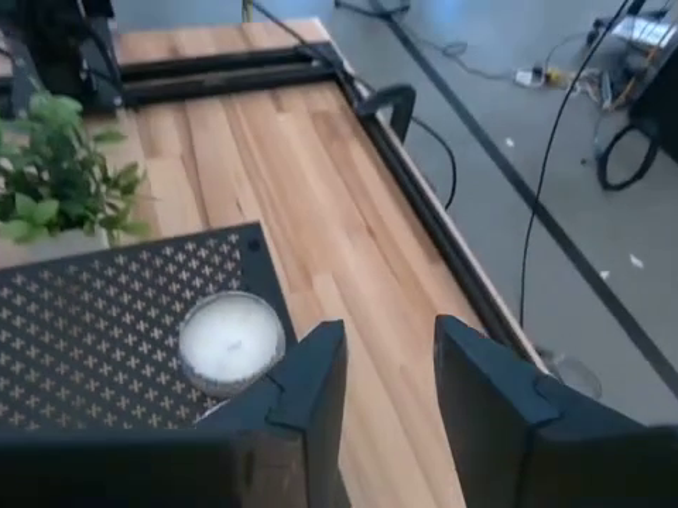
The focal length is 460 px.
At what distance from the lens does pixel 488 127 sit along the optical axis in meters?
2.116

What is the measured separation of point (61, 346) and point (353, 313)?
0.271 metres

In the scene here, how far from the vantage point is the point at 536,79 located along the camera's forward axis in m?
2.408

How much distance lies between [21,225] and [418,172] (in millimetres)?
432

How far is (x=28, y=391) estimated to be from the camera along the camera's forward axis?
27.2cm

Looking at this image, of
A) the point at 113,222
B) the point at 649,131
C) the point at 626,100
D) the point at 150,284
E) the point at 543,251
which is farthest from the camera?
the point at 626,100

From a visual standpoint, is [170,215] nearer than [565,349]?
Yes

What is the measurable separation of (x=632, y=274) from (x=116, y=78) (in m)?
1.809

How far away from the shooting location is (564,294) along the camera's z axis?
5.249 feet

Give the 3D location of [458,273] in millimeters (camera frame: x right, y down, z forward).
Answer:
(136, 22, 517)

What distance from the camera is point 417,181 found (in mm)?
588

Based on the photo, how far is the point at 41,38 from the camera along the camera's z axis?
0.501m

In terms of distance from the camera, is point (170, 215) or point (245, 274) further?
point (170, 215)

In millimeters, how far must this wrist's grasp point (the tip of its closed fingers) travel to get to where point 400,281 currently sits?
409

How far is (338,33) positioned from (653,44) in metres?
1.782

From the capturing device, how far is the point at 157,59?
26.20 inches

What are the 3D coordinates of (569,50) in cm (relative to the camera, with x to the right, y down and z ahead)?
(136.8, -120.7, 265.3)

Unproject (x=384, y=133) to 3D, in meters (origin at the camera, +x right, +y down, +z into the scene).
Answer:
(0.064, -0.168, 0.636)

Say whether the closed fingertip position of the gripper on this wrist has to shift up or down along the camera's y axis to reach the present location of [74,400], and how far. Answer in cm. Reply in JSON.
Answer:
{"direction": "down", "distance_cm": 6.8}

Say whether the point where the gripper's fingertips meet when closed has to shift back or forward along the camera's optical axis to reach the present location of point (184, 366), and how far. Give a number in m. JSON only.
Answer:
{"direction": "forward", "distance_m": 0.157}

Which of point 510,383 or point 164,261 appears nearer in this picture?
point 510,383

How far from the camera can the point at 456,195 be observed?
181.7 centimetres

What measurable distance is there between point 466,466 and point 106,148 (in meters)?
0.600

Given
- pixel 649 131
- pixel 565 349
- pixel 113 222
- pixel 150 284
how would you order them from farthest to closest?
pixel 649 131 → pixel 565 349 → pixel 113 222 → pixel 150 284

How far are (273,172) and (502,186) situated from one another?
1525 mm

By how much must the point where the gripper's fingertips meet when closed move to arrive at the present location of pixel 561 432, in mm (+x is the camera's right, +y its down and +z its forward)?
(14, 4, -53)

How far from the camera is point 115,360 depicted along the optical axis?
0.946ft
